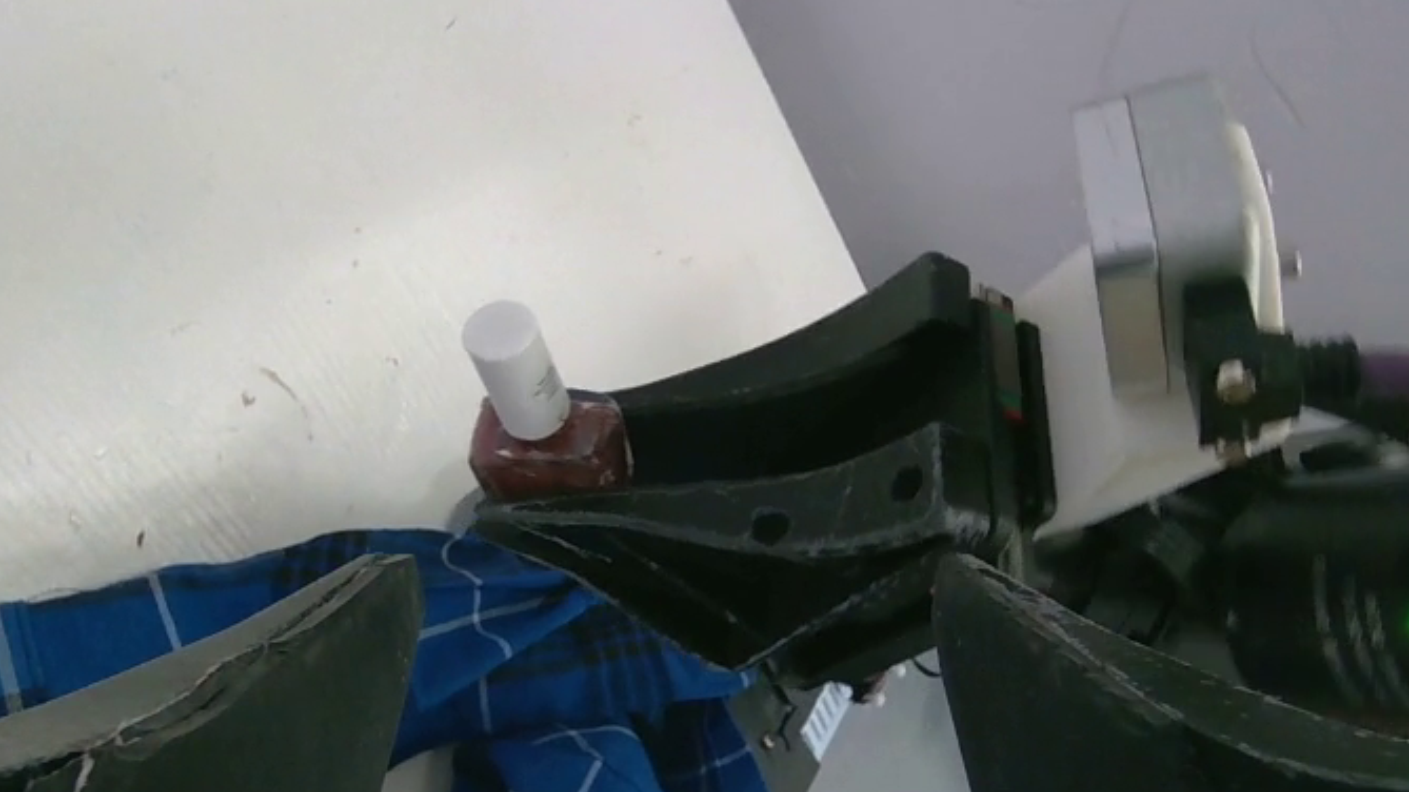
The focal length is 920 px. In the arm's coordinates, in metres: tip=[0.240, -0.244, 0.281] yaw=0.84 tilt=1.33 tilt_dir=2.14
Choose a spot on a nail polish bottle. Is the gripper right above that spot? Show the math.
Nail polish bottle: at (548, 437)
Where the gripper would land: (119, 678)
Gap right in the image: about 0.017 m
Gap up in the image: about 0.042 m
Image right, in the arm's axes = (cos(yaw), sin(yaw)) = (cos(0.84), sin(0.84)) = (0.667, 0.745)
Image up, in the arm's axes = (-sin(yaw), cos(yaw)) = (-0.745, 0.667)
Move = gap right * image right + gap up * image up = 0.017 * (0.667, 0.745) + 0.042 * (-0.745, 0.667) = (-0.020, 0.041) m
New position = tip + move = (0.240, -0.244) + (-0.020, 0.041) = (0.220, -0.203) m
Distance to move = sqrt((-0.020)^2 + 0.041^2) = 0.046 m
Lined up (within 0.02 m)? 0.046 >= 0.02, so no
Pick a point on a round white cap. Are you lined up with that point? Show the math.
Round white cap: at (504, 346)
Where the gripper would land: (119, 678)
Gap right in the image: about -0.008 m, after correcting for the viewing angle (in raw pixels, the point is right of the landing spot)
Gap up in the image: about 0.051 m
Image right, in the arm's axes = (cos(yaw), sin(yaw)) = (cos(0.84), sin(0.84)) = (0.667, 0.745)
Image up, in the arm's axes = (-sin(yaw), cos(yaw)) = (-0.745, 0.667)
Move = gap right * image right + gap up * image up = -0.008 * (0.667, 0.745) + 0.051 * (-0.745, 0.667) = (-0.043, 0.028) m
New position = tip + move = (0.240, -0.244) + (-0.043, 0.028) = (0.197, -0.216) m
Distance to move = sqrt((-0.043)^2 + 0.028^2) = 0.051 m
Lined up (within 0.02 m)? 0.051 >= 0.02, so no
